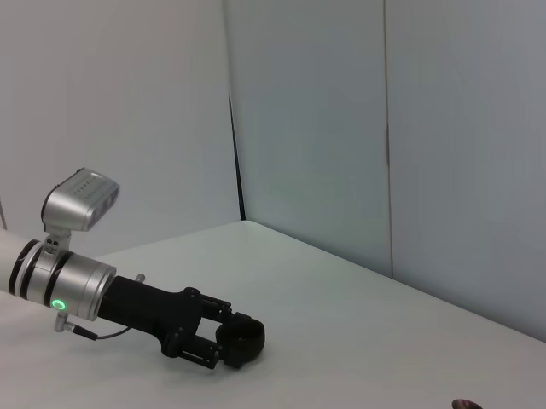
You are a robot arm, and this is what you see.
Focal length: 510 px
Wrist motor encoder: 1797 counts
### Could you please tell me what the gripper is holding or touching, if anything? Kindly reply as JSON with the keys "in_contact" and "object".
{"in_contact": true, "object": "dark rounded object"}

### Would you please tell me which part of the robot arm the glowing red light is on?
The glowing light is actually green, and it is on the silver section of the arm.

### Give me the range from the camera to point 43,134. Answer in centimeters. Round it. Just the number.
80

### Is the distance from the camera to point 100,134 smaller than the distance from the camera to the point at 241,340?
no

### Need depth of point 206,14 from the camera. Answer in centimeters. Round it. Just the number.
90

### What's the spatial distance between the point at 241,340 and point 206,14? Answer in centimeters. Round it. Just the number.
61

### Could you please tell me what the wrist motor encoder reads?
The wrist motor encoder reads 1797 counts.

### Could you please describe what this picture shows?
A silver and black robot arm reaches in from the left over a white surface, with a dark rounded object at its gripper, pale panels behind, and part of a small dark reddish object at the bottom edge.

